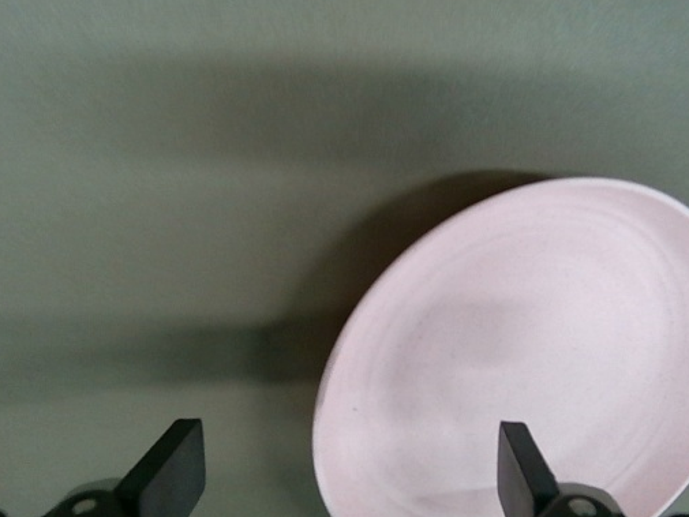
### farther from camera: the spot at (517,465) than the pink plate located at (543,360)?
No

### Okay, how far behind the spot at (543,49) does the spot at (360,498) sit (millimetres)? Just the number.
42

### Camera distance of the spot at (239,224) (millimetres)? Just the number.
196

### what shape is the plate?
round

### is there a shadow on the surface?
yes, there is

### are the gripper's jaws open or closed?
the jaws are open, with a wide gap between them.

